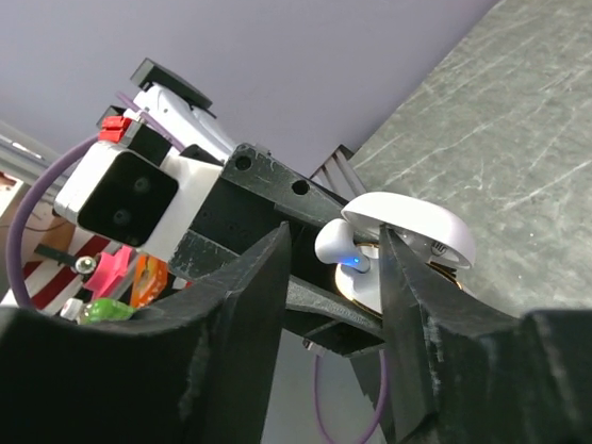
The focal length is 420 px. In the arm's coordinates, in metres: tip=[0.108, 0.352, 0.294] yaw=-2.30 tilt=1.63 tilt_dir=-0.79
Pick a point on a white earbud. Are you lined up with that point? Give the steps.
White earbud: pixel (334, 246)
Where the gripper would land if lowered straight down: (346, 245)
Error right in the image ≈ -0.003 m
Error up in the image ≈ 0.001 m
Image right, in the arm's axes = (cos(yaw), sin(yaw)) = (cos(-2.30), sin(-2.30)) = (-0.666, -0.746)
Image up, in the arm's axes = (-sin(yaw), cos(yaw)) = (0.746, -0.666)
Move = error right * image right + error up * image up = -0.003 * (-0.666, -0.746) + 0.001 * (0.746, -0.666) = (0.003, 0.002) m
Goal = tip + move = (0.108, 0.352) + (0.003, 0.002) = (0.111, 0.354) m
Distance to move = sqrt(0.003^2 + 0.002^2) = 0.004 m
Lined up (within 0.02 m)? 0.004 < 0.02, so yes
